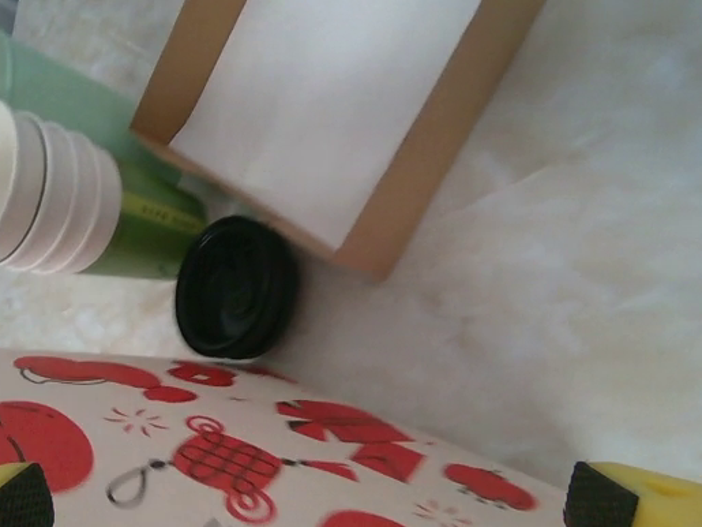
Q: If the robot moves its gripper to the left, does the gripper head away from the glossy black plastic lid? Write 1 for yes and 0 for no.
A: 0
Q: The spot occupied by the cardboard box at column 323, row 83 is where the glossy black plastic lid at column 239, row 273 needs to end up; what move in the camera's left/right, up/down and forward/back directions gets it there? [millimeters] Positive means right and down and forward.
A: [+54, -119, -8]
